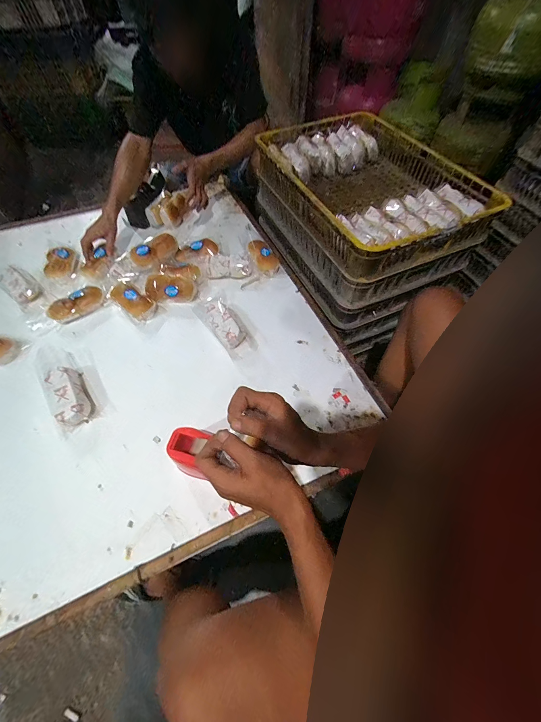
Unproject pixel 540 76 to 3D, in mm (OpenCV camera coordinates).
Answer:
(539, -569, 565)

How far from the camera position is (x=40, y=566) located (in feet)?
1.671

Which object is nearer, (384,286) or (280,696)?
(280,696)

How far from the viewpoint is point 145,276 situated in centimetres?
84.1

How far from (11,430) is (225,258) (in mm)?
670

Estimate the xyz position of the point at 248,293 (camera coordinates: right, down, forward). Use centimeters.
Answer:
(-6.6, -19.9, 82.9)

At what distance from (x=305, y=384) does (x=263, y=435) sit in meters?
0.365

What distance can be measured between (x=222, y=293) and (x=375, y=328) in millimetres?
483

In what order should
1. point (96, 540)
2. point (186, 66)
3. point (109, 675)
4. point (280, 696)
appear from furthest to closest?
1. point (186, 66)
2. point (109, 675)
3. point (96, 540)
4. point (280, 696)

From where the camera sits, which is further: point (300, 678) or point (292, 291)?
point (292, 291)

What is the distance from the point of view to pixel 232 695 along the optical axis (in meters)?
0.282

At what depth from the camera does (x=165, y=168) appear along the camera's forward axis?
1.314 metres

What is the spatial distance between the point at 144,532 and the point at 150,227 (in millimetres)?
963

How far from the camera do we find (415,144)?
0.783m

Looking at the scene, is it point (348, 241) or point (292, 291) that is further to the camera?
point (292, 291)

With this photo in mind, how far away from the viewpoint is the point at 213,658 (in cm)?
30.2

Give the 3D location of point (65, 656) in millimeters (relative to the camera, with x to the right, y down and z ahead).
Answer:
(-463, 668, 639)

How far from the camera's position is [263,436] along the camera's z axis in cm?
33.2

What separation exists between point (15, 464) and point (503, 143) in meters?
1.478

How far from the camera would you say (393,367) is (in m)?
0.666

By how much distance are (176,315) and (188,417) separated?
30.0cm

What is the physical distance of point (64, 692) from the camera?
610 mm

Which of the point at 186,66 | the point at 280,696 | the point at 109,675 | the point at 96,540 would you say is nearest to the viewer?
the point at 280,696
